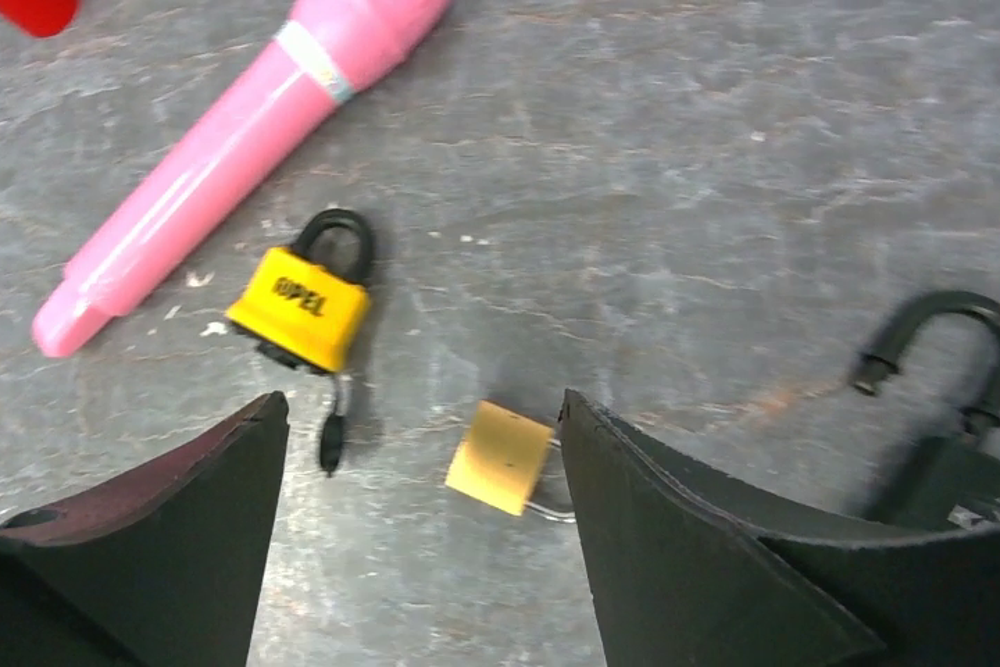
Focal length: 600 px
With a left-right mirroring error, which side of the gripper would the black padlock show up on in the camera image, right or left?
Left
Looking through the wrist camera, on which side of the gripper would you find the black padlock: right or left?
Right
